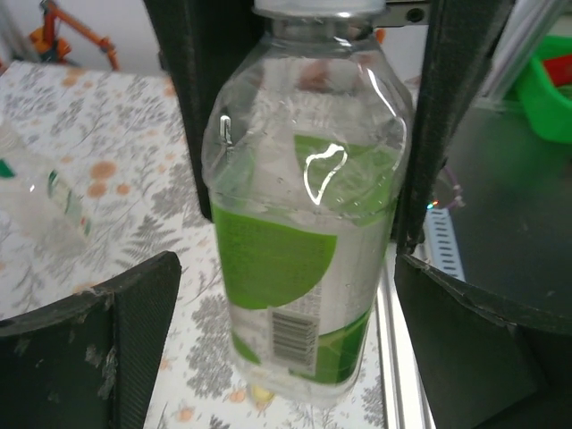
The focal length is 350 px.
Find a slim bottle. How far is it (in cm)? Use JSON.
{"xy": [307, 142], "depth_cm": 8.7}
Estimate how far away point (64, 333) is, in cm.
7.4
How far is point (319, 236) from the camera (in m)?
0.090
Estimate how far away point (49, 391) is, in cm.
6.9
